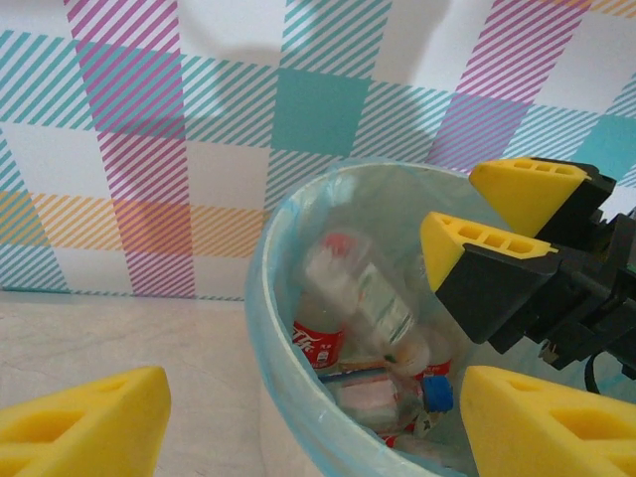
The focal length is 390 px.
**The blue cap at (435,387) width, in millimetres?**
25 millimetres

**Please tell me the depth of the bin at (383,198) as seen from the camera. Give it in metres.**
0.369 metres

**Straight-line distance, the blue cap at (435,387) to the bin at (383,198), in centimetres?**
17.8 centimetres

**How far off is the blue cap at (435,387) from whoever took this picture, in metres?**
0.347 metres

